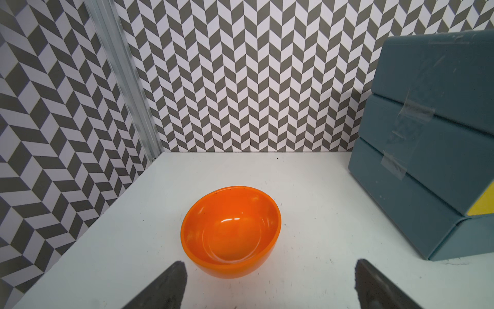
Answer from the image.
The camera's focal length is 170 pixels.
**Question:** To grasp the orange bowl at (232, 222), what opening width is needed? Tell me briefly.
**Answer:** The breadth of the orange bowl at (232, 222) is about 11.7 centimeters.

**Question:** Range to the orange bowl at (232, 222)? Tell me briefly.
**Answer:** The orange bowl at (232, 222) has a depth from the camera of 26.5 centimeters.

